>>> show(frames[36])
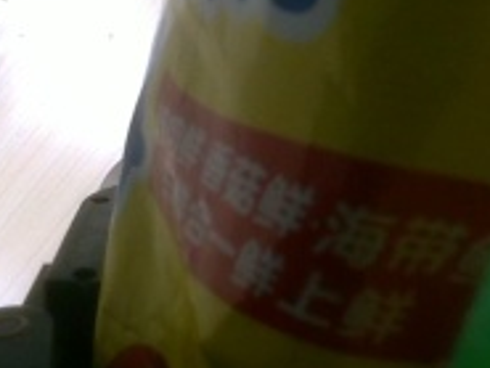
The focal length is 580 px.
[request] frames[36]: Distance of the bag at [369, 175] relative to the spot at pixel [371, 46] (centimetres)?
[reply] 1.1 cm
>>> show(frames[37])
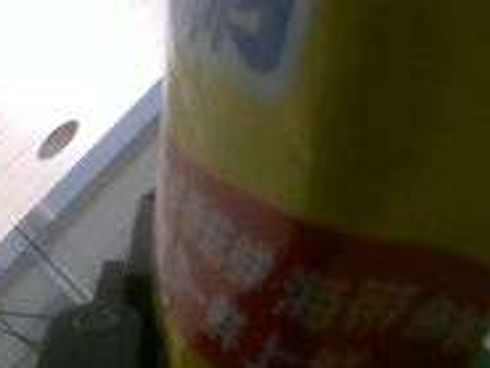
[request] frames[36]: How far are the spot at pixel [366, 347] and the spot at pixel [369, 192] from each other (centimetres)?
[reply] 1.6 cm
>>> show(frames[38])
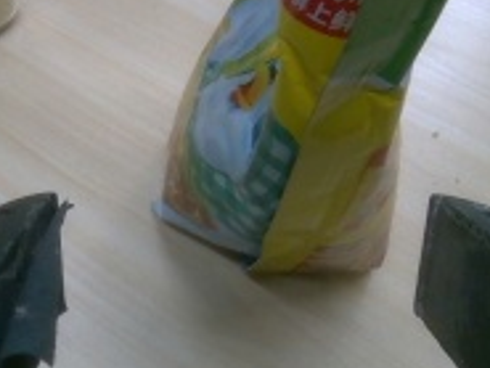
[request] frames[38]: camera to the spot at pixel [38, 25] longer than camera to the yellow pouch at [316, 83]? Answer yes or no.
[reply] Yes
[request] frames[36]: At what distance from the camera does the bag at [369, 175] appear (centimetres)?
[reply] 5.0 cm
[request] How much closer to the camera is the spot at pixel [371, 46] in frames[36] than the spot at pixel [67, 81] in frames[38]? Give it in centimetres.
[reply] 18.5 cm
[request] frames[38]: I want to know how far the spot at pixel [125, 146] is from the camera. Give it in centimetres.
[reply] 21.3 cm
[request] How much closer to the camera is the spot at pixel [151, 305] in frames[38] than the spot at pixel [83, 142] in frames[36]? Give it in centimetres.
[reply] 26.7 cm
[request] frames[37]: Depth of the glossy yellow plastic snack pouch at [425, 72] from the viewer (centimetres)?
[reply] 4.8 cm
